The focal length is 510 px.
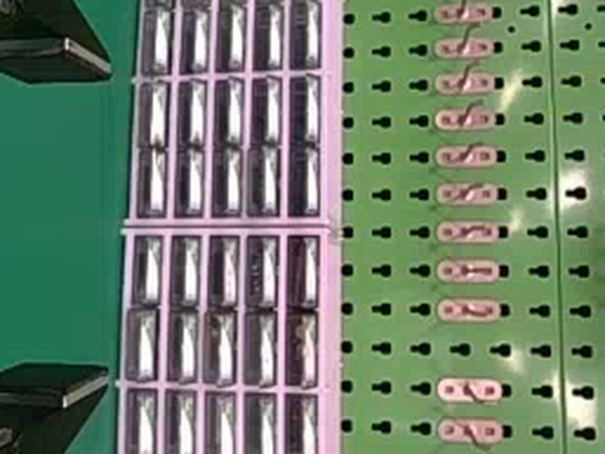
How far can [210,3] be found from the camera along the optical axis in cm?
56.7

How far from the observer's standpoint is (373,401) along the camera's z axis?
25.42 inches

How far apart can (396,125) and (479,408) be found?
0.379 metres

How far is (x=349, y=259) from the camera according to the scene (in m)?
0.668

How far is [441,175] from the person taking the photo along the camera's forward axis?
658 mm

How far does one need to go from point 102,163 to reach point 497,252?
1.556ft

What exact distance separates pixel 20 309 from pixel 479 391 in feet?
1.671

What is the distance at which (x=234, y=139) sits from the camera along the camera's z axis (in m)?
0.549

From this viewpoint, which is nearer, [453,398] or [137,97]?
[137,97]

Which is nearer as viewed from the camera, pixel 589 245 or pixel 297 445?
pixel 297 445

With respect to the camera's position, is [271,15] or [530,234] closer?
[271,15]

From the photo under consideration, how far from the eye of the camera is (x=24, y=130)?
1.359ft

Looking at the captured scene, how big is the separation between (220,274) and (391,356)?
10.06 inches

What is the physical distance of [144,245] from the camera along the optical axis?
556 millimetres

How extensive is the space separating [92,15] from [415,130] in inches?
15.70

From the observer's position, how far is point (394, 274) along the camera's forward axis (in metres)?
0.657

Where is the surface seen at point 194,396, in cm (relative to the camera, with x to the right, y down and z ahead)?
(-11.0, 17.4, 52.9)

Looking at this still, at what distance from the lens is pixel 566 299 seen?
0.616 metres

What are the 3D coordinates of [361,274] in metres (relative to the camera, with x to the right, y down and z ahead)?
(0.078, 0.062, 0.664)

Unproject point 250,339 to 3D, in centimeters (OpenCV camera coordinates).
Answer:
(-5.2, 11.5, 52.5)

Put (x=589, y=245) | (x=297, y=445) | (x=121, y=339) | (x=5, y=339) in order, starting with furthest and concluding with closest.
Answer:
(x=589, y=245), (x=121, y=339), (x=297, y=445), (x=5, y=339)

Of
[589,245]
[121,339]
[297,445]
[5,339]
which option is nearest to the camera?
[5,339]

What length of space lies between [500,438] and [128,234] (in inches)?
19.85
